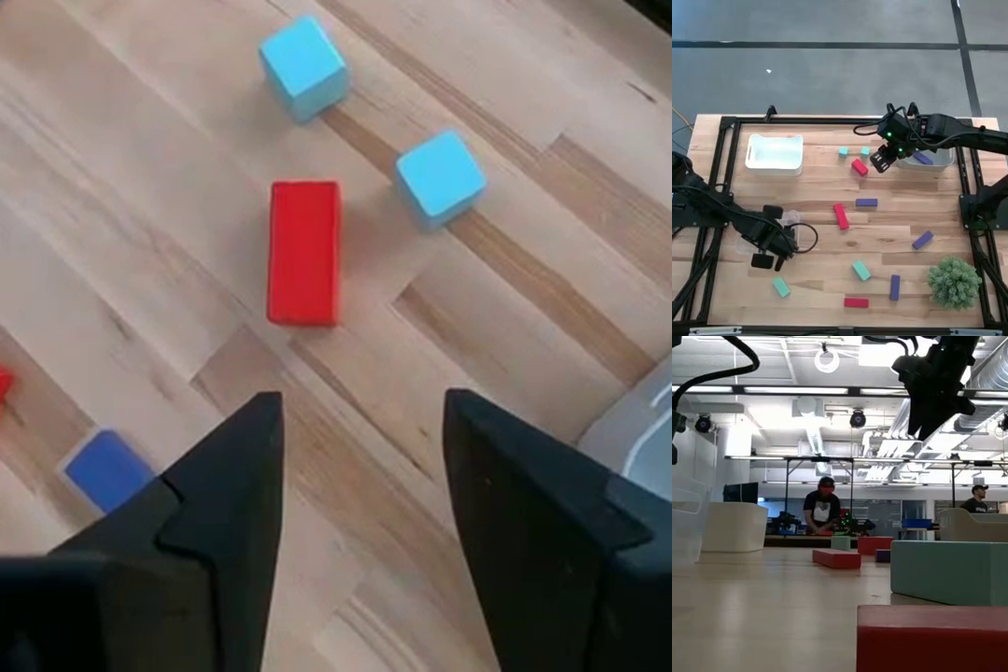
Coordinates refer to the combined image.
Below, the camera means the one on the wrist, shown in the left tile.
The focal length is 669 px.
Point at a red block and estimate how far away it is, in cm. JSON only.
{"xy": [304, 250], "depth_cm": 28.6}
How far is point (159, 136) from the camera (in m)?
0.33
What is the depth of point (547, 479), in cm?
7.3
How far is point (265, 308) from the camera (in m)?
0.32
